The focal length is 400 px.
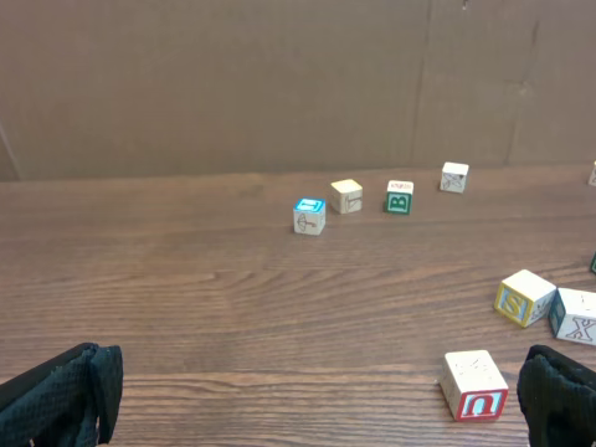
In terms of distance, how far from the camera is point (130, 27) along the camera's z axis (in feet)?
1.753

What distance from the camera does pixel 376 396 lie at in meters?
0.273

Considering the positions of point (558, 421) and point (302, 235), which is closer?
point (558, 421)

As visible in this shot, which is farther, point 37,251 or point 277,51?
point 277,51

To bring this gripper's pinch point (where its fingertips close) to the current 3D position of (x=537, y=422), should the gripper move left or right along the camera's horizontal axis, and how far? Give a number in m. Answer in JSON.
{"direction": "right", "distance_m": 0.051}

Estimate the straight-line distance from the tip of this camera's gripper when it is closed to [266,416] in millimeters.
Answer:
193

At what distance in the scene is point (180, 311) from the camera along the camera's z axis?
35.3cm

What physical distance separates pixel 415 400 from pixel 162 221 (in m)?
0.354

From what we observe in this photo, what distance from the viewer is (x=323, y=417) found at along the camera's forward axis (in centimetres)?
26.1

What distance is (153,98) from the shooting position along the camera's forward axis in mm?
582

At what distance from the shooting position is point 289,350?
311mm

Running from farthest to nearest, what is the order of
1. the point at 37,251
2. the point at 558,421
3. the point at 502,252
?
1. the point at 37,251
2. the point at 502,252
3. the point at 558,421

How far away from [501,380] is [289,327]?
15.8cm

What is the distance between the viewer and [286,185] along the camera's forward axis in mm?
566

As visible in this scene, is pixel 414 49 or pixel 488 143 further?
pixel 488 143

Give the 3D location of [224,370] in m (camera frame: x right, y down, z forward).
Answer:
(-0.054, 0.108, 0.297)

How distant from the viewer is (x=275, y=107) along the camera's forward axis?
1.898 feet

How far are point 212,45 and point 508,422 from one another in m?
0.527

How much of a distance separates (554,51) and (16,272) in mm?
698

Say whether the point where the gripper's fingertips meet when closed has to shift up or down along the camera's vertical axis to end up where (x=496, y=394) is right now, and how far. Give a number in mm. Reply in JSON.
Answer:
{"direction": "down", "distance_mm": 70}

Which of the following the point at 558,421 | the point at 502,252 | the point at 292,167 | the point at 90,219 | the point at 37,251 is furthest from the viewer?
the point at 292,167

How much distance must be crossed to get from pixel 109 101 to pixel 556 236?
0.606 metres

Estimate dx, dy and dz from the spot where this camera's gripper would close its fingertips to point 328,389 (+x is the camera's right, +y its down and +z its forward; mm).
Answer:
(21, 81, 184)

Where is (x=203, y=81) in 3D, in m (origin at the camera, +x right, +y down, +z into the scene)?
(-0.133, -0.199, 0.565)

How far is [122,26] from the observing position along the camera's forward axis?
0.534 meters

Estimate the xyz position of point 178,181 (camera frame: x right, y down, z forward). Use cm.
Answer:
(-17.5, -6.1, 59.4)

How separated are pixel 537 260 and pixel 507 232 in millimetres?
52
